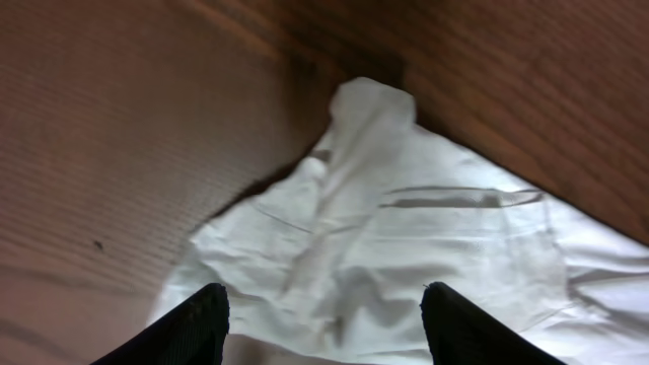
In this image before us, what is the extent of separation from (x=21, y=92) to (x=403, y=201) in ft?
0.80

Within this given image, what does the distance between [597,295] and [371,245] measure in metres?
0.18

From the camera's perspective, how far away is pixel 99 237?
21.5 centimetres

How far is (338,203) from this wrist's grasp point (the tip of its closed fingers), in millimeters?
124

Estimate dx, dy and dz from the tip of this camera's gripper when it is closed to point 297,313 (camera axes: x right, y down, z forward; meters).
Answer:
(-0.020, 0.057, 0.133)

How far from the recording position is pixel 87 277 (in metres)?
0.22

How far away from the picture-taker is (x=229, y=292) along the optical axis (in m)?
0.22

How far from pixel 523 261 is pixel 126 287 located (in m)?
0.28

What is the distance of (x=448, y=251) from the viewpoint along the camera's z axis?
0.736 feet

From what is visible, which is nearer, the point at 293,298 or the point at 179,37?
the point at 179,37

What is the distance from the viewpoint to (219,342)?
0.09 metres

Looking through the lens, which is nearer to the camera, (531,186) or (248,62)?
(248,62)

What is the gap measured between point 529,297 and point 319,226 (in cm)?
16.0

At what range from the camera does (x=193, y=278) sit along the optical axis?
22.8 cm

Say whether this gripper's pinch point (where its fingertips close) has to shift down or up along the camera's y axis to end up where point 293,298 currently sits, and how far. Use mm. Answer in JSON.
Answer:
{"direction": "down", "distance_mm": 46}

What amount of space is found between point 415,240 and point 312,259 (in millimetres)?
70

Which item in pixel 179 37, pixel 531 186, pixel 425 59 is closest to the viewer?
pixel 179 37

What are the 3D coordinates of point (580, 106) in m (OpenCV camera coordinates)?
(0.184, -0.055, 0.237)

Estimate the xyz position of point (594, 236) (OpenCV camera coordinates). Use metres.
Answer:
(0.202, 0.041, 0.246)

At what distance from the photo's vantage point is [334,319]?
228 millimetres

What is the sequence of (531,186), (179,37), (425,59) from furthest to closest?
1. (531,186)
2. (425,59)
3. (179,37)

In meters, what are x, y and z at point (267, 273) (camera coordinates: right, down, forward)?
(-0.041, 0.061, 0.223)

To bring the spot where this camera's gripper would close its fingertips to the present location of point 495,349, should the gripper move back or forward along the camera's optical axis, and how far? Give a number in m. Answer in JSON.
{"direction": "back", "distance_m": 0.036}

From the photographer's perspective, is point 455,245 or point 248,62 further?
point 455,245

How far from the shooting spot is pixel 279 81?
0.21m

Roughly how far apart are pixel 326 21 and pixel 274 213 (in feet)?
0.42

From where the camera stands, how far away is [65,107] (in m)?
0.20
